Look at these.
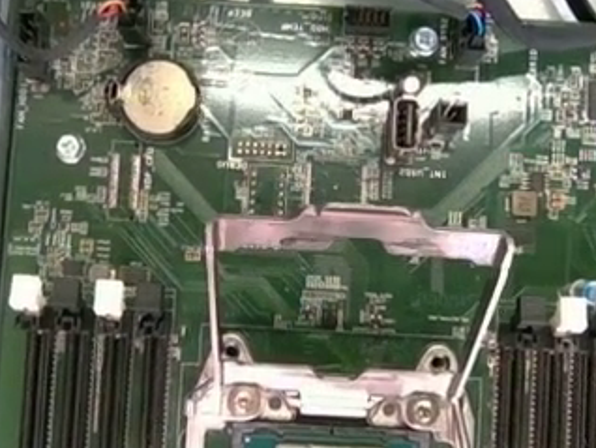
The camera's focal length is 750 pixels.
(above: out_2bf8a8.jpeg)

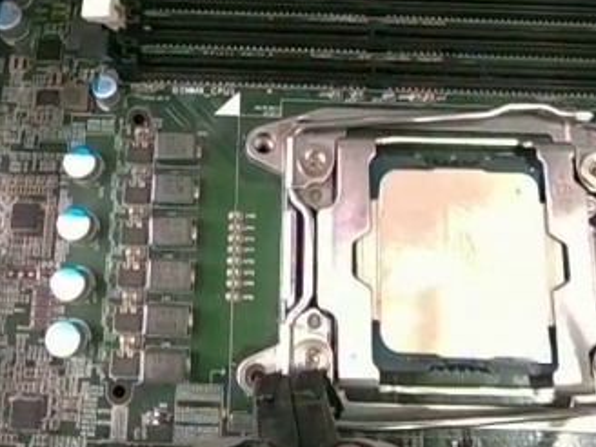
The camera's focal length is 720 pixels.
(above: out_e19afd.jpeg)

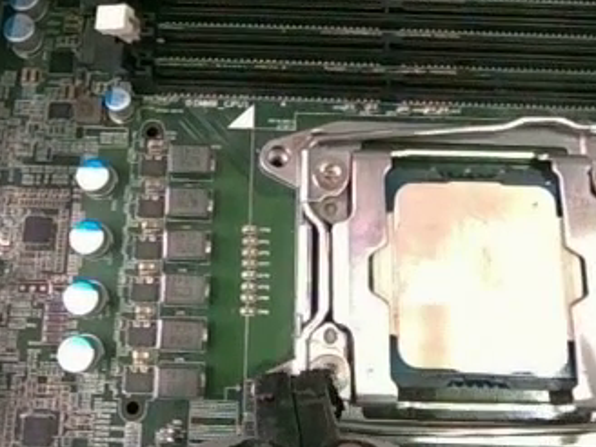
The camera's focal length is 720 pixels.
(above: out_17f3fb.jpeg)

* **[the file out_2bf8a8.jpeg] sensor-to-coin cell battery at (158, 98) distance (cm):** 19.6
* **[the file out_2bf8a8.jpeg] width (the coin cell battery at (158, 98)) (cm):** 2.1
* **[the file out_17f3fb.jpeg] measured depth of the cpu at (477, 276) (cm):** 16.6
